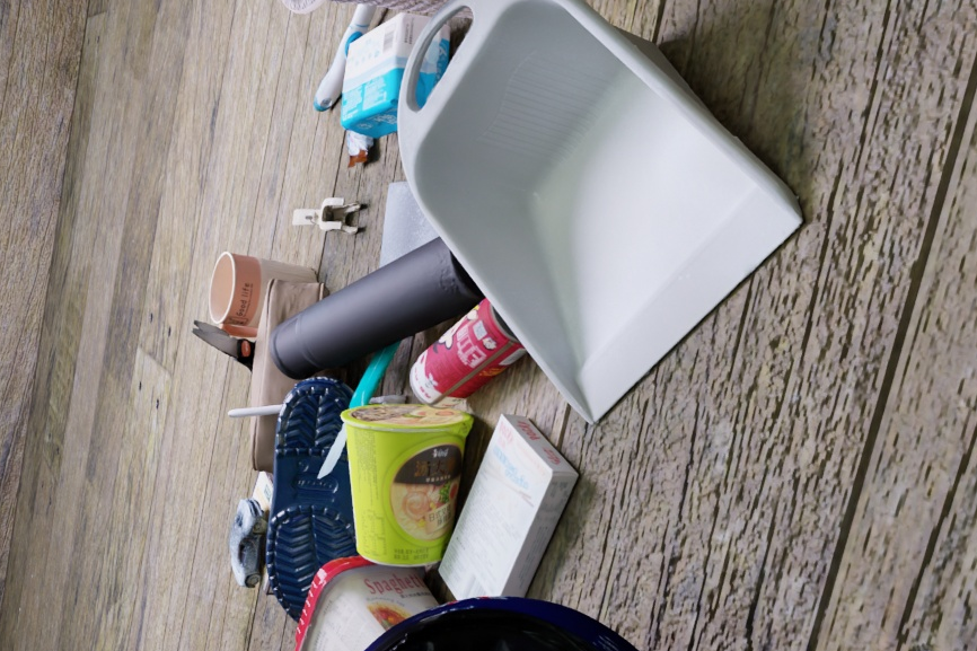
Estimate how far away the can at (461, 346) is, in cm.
84.3
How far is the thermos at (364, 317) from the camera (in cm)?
92.8
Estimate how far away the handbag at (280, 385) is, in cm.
109.9
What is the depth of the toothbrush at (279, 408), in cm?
100.7
